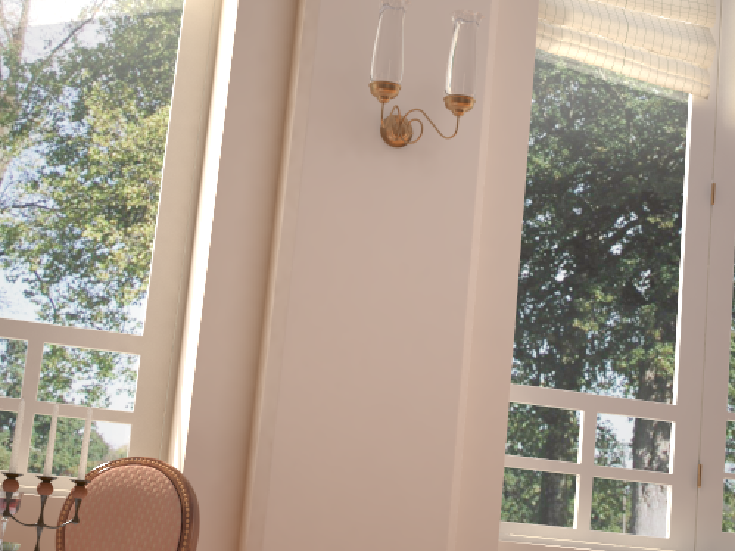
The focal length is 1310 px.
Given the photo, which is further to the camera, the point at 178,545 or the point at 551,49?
the point at 551,49

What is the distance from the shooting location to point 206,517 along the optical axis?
3.67 m

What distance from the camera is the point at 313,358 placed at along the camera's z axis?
144 inches

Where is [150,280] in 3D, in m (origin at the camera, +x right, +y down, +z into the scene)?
(-0.68, 0.02, 4.07)

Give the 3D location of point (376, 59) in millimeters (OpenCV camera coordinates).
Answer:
(24, -593, 3590)

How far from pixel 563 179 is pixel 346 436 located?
54.7 inches

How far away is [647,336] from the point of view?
4.55 meters

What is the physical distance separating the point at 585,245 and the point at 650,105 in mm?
584

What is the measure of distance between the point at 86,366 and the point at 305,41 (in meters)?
1.19

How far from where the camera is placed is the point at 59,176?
404 cm

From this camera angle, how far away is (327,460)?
3638 mm

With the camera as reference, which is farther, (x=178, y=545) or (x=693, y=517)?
(x=693, y=517)

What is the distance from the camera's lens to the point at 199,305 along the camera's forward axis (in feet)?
12.5

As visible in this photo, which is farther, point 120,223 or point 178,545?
point 120,223

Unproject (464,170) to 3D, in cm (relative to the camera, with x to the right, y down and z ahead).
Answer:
(29, -31, 388)

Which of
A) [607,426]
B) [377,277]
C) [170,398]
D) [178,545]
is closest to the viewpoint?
[178,545]

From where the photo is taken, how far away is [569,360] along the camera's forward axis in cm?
445

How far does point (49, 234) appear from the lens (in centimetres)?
401

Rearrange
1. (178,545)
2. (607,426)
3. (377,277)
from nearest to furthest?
(178,545), (377,277), (607,426)

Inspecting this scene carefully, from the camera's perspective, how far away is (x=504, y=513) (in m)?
4.30

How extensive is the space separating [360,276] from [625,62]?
4.78 feet

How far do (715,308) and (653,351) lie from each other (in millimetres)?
288

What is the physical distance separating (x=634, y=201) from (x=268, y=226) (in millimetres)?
1451
